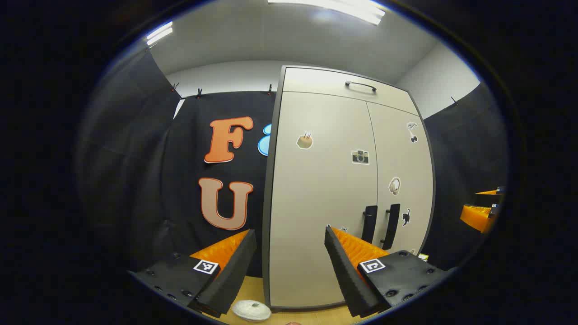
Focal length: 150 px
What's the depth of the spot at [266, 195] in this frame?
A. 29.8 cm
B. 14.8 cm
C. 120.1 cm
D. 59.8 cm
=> A.
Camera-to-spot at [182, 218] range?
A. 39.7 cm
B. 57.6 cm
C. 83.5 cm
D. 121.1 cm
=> B.
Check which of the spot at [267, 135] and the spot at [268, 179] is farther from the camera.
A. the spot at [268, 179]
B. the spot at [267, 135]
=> B.
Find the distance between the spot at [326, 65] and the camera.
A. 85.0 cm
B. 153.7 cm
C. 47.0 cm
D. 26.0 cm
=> B.
